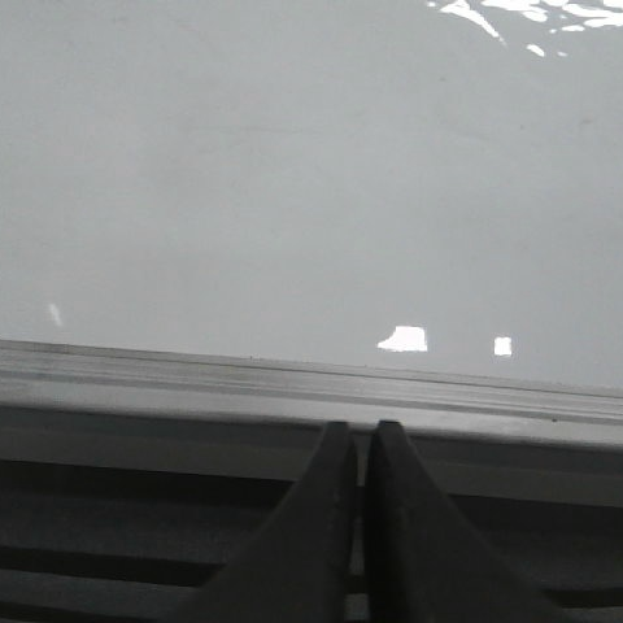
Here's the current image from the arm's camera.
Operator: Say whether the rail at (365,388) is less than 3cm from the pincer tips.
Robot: no
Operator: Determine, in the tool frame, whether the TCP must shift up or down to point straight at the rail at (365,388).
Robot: down
